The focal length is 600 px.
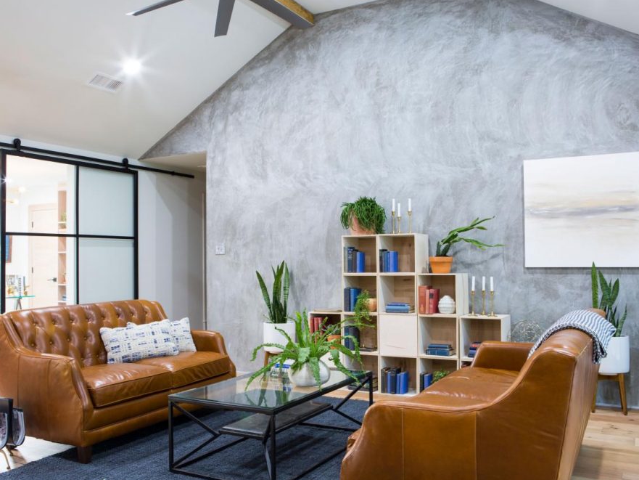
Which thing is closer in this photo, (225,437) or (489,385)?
(489,385)

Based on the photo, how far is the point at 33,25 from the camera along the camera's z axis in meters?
4.47

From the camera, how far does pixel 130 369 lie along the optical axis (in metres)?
3.66

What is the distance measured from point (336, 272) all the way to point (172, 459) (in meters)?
2.67

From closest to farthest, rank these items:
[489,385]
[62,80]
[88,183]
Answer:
[489,385] < [62,80] < [88,183]

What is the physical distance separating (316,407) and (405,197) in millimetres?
2319

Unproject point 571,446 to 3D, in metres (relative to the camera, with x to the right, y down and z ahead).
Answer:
(0.95, 0.78, 2.27)

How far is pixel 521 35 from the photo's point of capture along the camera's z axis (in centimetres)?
472

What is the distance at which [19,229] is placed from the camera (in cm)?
554

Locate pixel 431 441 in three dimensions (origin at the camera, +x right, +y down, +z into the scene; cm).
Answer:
(41, 73, 218)

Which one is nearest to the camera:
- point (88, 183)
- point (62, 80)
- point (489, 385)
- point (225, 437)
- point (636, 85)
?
point (489, 385)

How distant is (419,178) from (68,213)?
11.4ft

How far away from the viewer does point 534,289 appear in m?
4.62

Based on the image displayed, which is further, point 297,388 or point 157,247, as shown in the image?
point 157,247

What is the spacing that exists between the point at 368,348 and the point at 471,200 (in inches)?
58.7

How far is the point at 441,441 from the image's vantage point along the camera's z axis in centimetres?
216

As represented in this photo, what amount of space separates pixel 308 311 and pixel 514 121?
246 cm

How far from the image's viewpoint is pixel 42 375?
3.34m

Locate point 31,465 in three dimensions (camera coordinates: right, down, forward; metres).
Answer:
(-1.54, 1.21, 3.19)

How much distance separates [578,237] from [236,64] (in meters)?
3.62

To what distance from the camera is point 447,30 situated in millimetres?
5027

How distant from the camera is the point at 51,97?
17.3ft

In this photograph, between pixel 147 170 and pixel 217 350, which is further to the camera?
pixel 147 170
